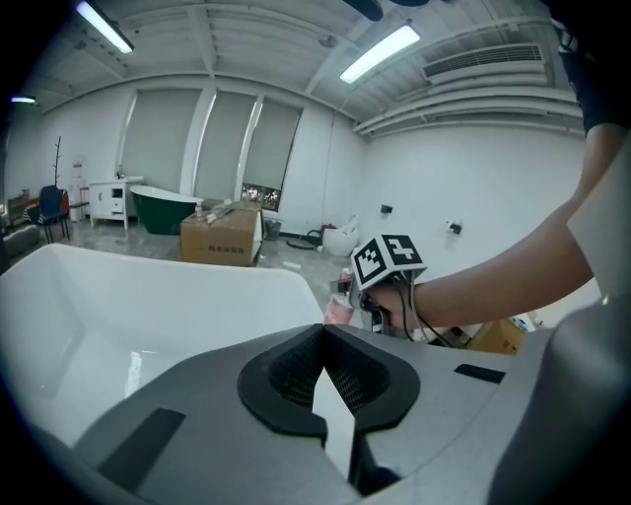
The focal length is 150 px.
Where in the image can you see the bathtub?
(148, 295)

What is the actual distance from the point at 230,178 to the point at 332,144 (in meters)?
2.154

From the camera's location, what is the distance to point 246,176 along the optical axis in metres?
2.523

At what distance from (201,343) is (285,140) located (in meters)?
3.295

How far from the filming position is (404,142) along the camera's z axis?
204.4 cm

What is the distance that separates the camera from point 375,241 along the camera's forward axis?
21.0cm

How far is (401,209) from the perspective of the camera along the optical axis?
2.160m

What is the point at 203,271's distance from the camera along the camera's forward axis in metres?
0.490

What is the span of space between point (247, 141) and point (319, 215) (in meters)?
2.066

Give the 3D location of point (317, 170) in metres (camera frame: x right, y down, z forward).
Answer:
(-0.025, -1.691, 2.836)

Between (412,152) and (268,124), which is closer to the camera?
(412,152)

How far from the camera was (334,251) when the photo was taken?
2757mm

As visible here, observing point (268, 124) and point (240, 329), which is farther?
point (268, 124)

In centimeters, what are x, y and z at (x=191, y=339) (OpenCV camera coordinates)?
(-52.2, 36.1, 44.6)

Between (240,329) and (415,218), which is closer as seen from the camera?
(240,329)

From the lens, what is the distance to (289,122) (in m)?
2.370

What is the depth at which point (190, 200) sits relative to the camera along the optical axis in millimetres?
1754

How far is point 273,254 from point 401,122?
3244mm
